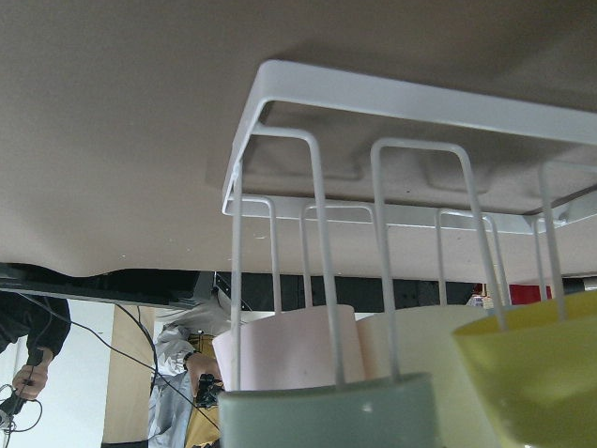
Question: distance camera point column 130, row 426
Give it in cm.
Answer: ~100.6 centimetres.

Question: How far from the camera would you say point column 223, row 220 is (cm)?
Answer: ~31.9 centimetres.

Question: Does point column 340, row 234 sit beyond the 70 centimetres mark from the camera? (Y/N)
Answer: N.

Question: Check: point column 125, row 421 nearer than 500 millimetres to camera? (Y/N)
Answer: N.

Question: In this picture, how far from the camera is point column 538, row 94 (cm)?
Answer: ~16.4 centimetres.

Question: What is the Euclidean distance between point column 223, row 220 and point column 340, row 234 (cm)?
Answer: ~9.9 centimetres.

